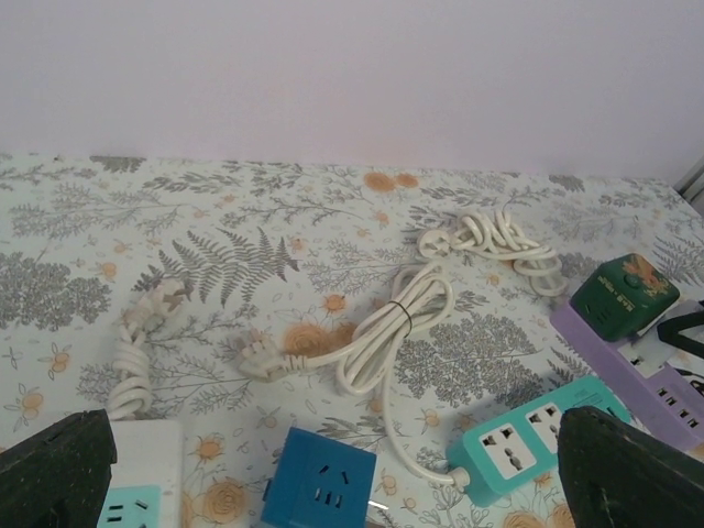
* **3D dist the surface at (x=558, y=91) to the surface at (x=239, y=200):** 0.414 metres
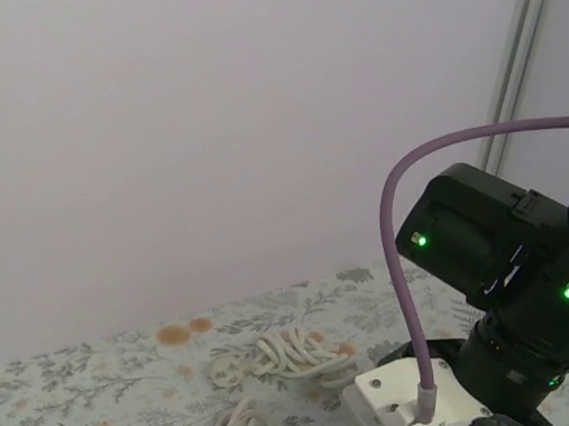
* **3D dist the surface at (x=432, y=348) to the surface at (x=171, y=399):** 0.291 metres
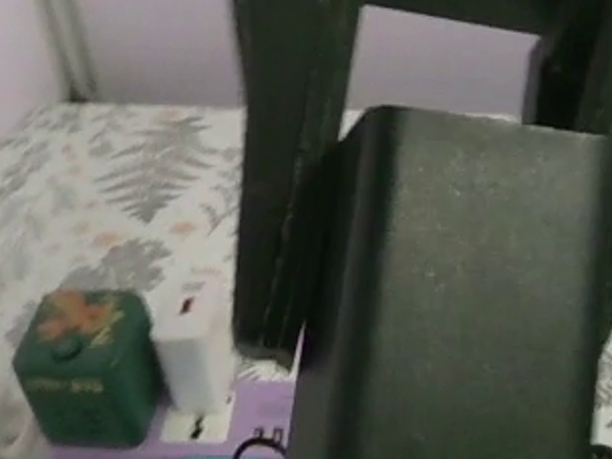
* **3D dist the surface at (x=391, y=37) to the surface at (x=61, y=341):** 0.440 metres
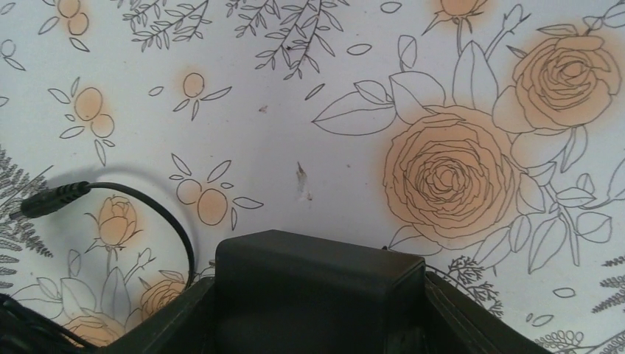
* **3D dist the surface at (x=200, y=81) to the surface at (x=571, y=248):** 0.127 metres
